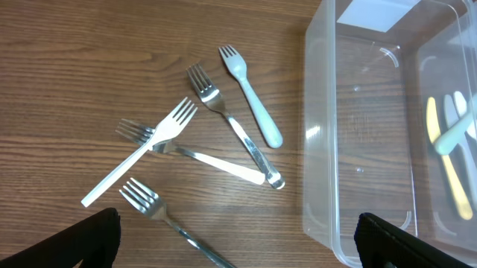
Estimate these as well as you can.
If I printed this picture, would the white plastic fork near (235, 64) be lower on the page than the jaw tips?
No.

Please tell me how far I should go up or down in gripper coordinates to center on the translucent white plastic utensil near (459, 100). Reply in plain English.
The TCP, moving up or down in the gripper's own frame to center on the translucent white plastic utensil near (459, 100), needs to go 0.9in down.

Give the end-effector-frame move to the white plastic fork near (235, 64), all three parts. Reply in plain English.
0.2in left, 0.5in up and 10.4in forward in the gripper frame.

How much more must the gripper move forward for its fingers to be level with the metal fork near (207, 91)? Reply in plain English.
The metal fork near (207, 91) is 9.4in ahead.

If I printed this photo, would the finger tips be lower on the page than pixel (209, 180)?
Yes.

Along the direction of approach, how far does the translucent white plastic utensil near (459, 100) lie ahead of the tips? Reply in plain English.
That'd be 8.9in.

